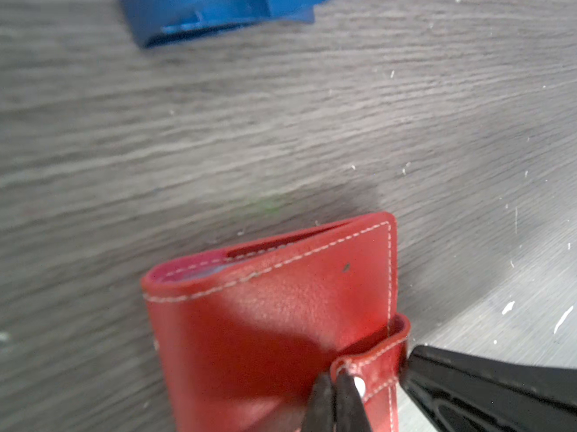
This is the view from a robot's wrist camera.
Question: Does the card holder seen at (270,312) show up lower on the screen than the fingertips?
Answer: no

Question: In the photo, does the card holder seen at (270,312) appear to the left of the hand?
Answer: yes

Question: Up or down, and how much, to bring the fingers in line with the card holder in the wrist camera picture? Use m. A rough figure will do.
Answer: up 0.04 meters

